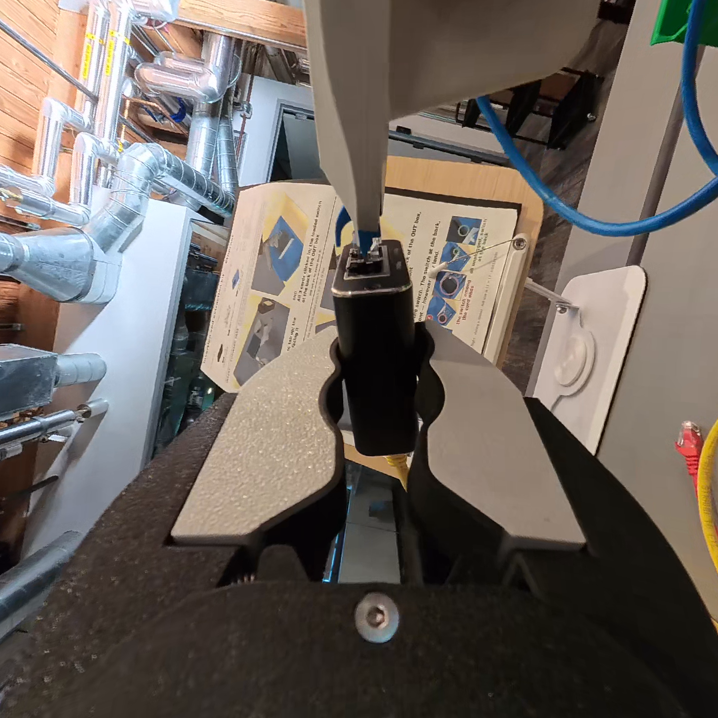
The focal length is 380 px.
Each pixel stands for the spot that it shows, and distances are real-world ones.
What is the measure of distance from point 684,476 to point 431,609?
13.08 inches

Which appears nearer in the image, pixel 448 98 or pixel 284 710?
pixel 284 710

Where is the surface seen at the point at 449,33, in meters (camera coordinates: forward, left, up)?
(0.074, -0.019, 0.065)

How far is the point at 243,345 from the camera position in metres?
0.514

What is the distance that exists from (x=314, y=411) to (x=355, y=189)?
0.056 meters

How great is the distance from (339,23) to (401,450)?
108 mm

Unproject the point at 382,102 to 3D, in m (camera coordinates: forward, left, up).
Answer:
(0.078, -0.005, 0.054)

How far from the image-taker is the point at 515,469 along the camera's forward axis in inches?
2.89

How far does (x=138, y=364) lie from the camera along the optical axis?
2842 millimetres

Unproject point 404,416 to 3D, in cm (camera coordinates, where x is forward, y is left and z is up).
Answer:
(11.6, -1.5, -1.8)

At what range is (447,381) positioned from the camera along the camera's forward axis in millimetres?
96

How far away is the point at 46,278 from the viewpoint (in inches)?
89.72

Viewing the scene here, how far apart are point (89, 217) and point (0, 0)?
1.260 m

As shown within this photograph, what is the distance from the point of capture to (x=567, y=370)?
1.469 ft

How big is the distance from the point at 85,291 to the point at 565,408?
2.906m

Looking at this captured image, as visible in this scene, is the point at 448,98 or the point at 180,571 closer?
the point at 180,571

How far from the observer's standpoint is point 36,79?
257.5 cm

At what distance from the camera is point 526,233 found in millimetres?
360

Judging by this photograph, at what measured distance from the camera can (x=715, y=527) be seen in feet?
0.795

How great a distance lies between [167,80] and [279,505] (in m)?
3.701
